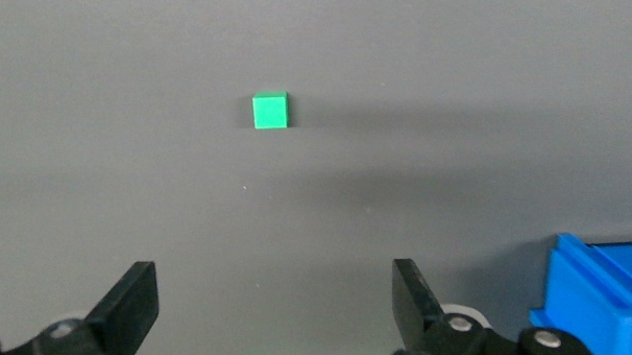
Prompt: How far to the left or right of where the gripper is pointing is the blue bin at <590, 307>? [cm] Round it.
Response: 33cm right

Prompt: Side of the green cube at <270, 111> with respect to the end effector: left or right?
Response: left

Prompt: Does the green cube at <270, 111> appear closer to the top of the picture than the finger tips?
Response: yes

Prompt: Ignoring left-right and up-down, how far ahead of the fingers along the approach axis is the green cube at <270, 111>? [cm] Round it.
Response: around 30cm

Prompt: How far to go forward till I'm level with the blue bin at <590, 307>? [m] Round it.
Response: around 0.27m

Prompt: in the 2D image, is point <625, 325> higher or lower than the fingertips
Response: lower

